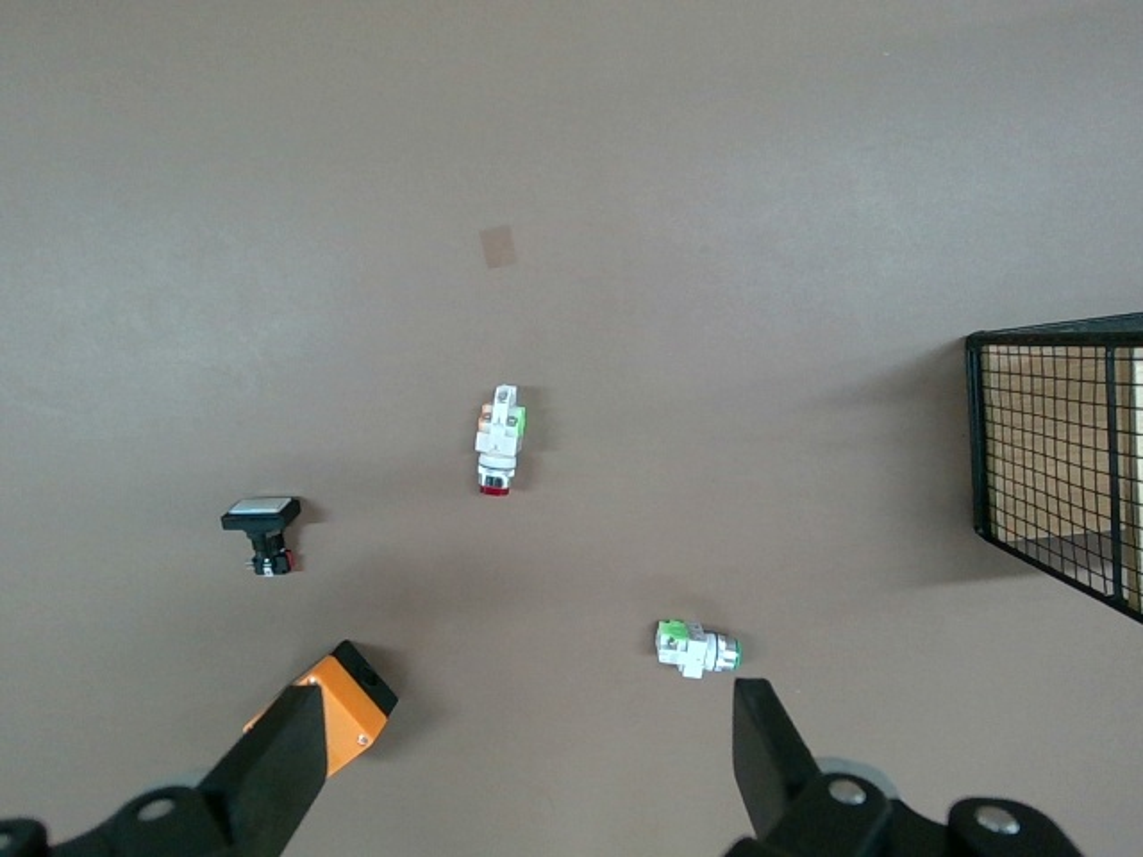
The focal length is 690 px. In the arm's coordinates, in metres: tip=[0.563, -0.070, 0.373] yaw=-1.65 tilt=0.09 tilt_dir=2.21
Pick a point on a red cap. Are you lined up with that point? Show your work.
Red cap: pixel (495, 491)
Going straight down, the gripper lands at: (597, 443)
Offset right in the picture ≈ -0.076 m
Offset up in the picture ≈ -0.031 m
Picture right, in the arm's axes = (cos(yaw), sin(yaw)) = (cos(-1.65), sin(-1.65)) = (-0.079, -0.997)
Picture up, in the arm's axes = (-sin(yaw), cos(yaw)) = (0.997, -0.079)
Move = offset right · picture right + offset up · picture up = -0.076 · (-0.079, -0.997) + (-0.031) · (0.997, -0.079) = (-0.025, 0.078) m
Goal = tip + move = (0.563, -0.070) + (-0.025, 0.078) = (0.538, 0.008) m
Length of the move = √((-0.025)² + 0.078²) = 0.082 m
Lined up (within 0.02 m)? 0.082 ≥ 0.02, so no
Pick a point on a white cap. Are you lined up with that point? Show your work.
White cap: pixel (263, 532)
Going straight down, the gripper lands at: (597, 443)
Offset right in the picture ≈ -0.258 m
Offset up in the picture ≈ -0.062 m
Picture right, in the arm's axes = (cos(yaw), sin(yaw)) = (cos(-1.65), sin(-1.65)) = (-0.079, -0.997)
Picture up, in the arm's axes = (-sin(yaw), cos(yaw)) = (0.997, -0.079)
Move = offset right · picture right + offset up · picture up = -0.258 · (-0.079, -0.997) + (-0.062) · (0.997, -0.079) = (-0.041, 0.262) m
Goal = tip + move = (0.563, -0.070) + (-0.041, 0.262) = (0.522, 0.192) m
Length of the move = √((-0.041)² + 0.262²) = 0.265 m
Lined up (within 0.02 m)? 0.265 ≥ 0.02, so no
